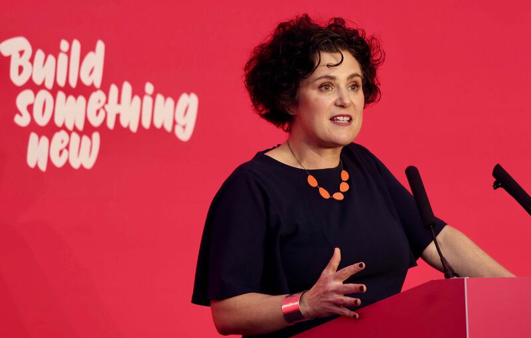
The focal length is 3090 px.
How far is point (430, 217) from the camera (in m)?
5.640
